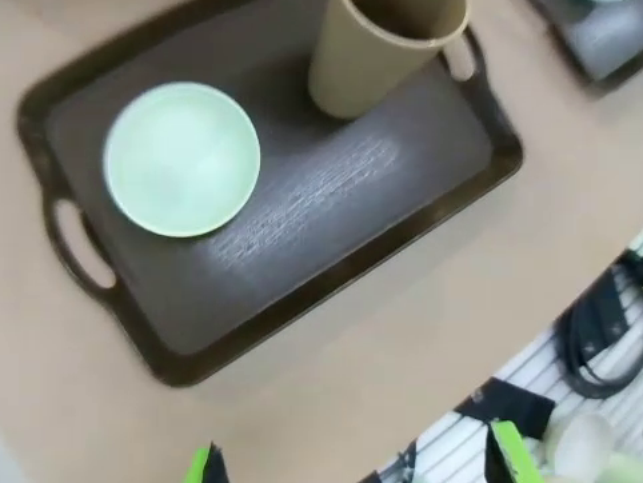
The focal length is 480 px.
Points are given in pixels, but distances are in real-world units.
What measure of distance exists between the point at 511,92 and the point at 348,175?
23.1 cm

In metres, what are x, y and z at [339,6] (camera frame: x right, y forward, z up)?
(0.010, 0.267, 0.141)

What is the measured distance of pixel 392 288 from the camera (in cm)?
44.6

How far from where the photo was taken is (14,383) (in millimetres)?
336

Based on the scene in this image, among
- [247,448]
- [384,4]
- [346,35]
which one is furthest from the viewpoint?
[247,448]

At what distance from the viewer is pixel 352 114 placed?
417mm

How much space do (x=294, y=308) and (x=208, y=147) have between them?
0.151 meters

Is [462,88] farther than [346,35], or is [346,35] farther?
[462,88]

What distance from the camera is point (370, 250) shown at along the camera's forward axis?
1.391 feet

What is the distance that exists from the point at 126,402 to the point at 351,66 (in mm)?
315

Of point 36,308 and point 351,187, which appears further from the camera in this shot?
point 351,187

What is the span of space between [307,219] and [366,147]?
0.288ft

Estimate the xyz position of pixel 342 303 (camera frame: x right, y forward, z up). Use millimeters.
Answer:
(18, 429, -55)

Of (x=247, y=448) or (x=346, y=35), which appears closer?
(x=346, y=35)

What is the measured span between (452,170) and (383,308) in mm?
151

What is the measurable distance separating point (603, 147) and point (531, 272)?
21.6cm

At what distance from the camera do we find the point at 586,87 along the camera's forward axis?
54.2cm

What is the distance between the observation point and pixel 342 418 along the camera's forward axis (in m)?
0.422

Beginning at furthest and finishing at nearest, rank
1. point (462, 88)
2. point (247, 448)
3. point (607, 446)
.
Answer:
point (607, 446)
point (462, 88)
point (247, 448)

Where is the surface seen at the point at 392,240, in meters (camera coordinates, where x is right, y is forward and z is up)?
(0.064, 0.430, 0.001)

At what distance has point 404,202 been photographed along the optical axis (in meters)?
0.439

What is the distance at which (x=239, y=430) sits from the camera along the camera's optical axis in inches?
15.50

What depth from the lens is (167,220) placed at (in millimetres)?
375
